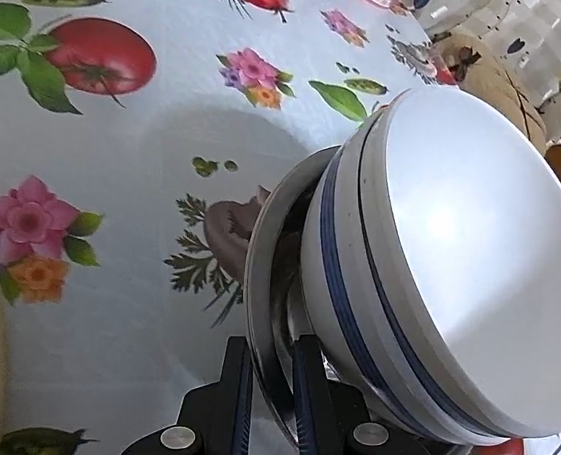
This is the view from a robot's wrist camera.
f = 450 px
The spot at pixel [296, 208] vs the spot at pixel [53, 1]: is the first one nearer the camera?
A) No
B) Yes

B

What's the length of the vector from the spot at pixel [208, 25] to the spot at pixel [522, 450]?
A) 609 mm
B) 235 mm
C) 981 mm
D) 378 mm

D

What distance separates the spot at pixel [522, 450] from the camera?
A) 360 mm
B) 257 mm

B

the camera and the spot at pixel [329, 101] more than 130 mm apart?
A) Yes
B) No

A

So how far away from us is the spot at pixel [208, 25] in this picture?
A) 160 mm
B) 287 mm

B

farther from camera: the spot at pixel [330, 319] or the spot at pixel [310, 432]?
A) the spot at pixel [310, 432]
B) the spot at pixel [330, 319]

B

